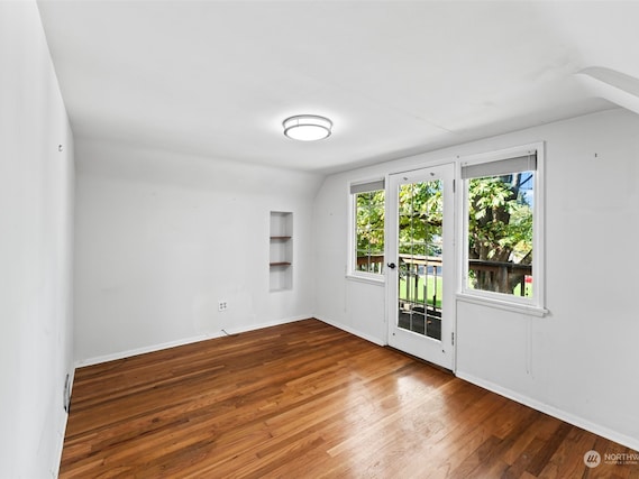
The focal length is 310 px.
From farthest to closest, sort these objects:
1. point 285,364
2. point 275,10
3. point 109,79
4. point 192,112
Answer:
1. point 285,364
2. point 192,112
3. point 109,79
4. point 275,10

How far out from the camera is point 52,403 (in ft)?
5.41

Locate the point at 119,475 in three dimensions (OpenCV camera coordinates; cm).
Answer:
(-117, 138, 176)

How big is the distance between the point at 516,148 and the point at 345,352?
2.68 metres

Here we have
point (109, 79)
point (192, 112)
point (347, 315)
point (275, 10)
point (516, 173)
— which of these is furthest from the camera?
point (347, 315)

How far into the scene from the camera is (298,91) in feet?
6.29

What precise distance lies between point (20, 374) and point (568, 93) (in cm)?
306

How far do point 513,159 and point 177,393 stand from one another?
3.58m

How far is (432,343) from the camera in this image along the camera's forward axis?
11.1ft

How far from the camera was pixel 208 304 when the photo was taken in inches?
159

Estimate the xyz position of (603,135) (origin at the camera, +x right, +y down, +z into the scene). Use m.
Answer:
(2.02, -0.74, 2.29)

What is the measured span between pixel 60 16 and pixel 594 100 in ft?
9.81

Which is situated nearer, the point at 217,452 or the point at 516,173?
the point at 217,452

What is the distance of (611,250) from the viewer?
2.26 m

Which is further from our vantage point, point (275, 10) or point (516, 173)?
point (516, 173)

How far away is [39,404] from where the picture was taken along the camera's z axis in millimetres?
1311

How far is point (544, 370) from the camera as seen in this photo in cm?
255

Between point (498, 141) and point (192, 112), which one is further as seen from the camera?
point (498, 141)

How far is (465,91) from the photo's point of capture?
1.96 m

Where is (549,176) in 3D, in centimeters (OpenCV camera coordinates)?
(183, -50, 254)

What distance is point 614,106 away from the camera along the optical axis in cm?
219

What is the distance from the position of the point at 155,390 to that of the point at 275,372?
109 centimetres

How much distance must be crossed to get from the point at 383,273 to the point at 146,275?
114 inches
